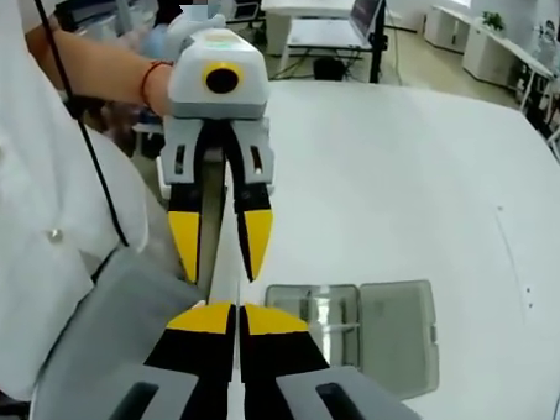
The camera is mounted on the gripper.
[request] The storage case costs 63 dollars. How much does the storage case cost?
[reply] The storage case costs 63 dollars.
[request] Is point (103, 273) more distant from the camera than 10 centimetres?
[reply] Yes
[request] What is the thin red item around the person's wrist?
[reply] A bracelet or cord
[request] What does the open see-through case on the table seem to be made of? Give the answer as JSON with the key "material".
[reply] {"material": "plastic"}
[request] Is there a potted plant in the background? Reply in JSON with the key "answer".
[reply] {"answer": "yes"}
